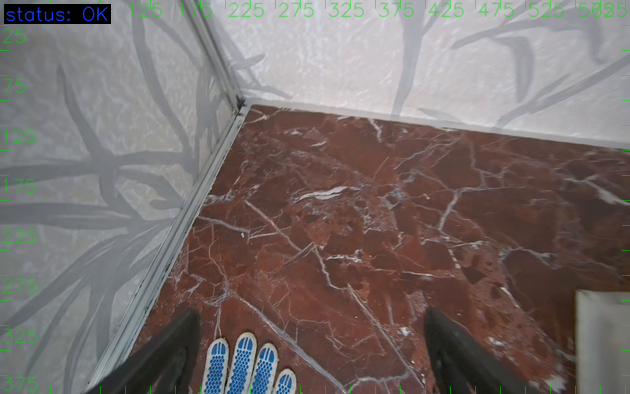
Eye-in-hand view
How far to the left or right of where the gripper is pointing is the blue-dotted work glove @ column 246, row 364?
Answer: Approximately 89 millimetres to the left.
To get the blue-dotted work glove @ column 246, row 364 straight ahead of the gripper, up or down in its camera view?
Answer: It has to go down to point at the blue-dotted work glove @ column 246, row 364.
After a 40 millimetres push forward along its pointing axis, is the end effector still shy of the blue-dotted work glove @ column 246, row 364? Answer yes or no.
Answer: yes
